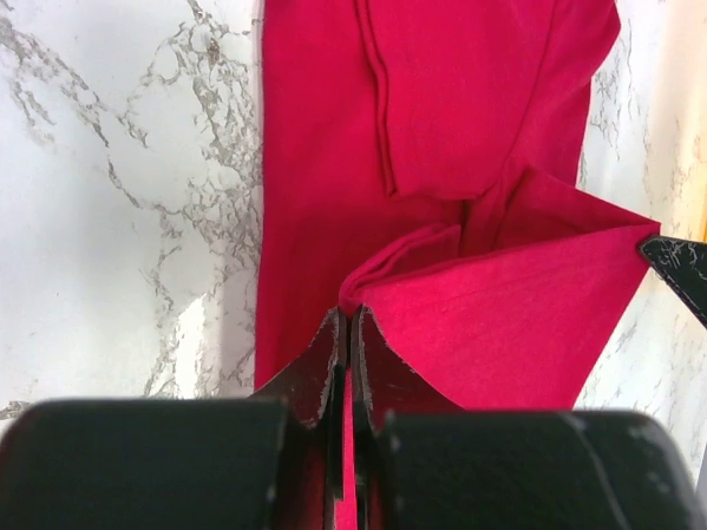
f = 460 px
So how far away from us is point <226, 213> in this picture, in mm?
The camera is 180 mm from point <226, 213>.
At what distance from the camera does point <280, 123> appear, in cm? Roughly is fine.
18 cm from the camera.
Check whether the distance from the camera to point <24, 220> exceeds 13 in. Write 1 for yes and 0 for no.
0
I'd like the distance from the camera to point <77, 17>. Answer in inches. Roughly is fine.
Estimated at 6 in.
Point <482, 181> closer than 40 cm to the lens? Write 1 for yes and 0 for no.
1
